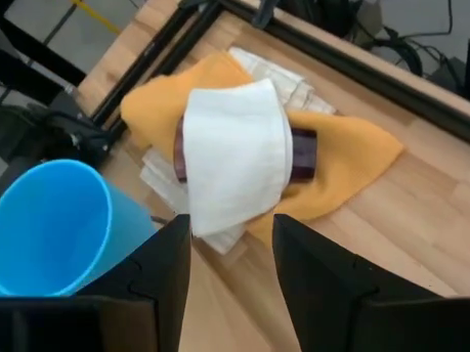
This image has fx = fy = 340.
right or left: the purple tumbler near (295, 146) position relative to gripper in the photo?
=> right
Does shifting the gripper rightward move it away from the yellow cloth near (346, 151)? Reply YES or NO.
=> NO
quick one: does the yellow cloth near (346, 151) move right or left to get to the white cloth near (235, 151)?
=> left
